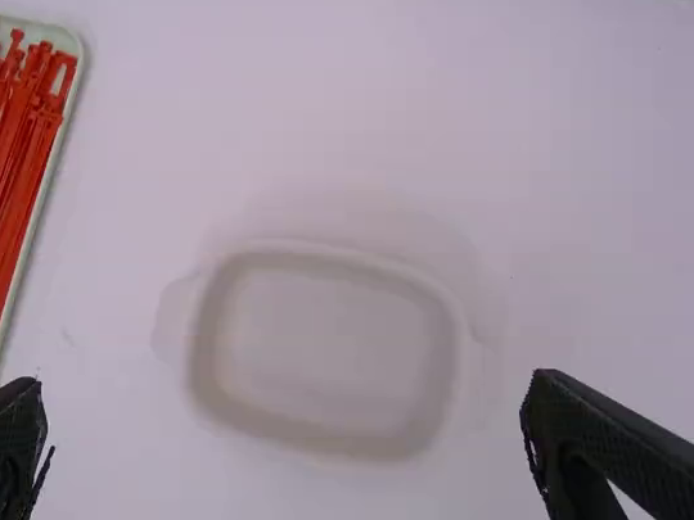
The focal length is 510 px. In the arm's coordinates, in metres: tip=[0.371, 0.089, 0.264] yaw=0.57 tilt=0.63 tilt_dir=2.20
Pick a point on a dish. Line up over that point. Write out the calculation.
Dish: pixel (321, 342)
Where the gripper would land: (307, 332)
Error right in the image: about 0.011 m
Error up in the image: about -0.007 m
Image right, in the arm's axes = (cos(yaw), sin(yaw)) = (cos(0.57), sin(0.57)) = (0.842, 0.540)
Image up, in the arm's axes = (-sin(yaw), cos(yaw)) = (-0.540, 0.842)
Move = error right * image right + error up * image up = 0.011 * (0.842, 0.540) + (-0.007) * (-0.540, 0.842) = (0.013, 0.000) m
New position = tip + move = (0.371, 0.089) + (0.013, 0.000) = (0.384, 0.089) m
Distance to move = sqrt(0.013^2 + 0.000^2) = 0.013 m
Already lined up (within 0.02 m)? 0.013 < 0.02, so yes
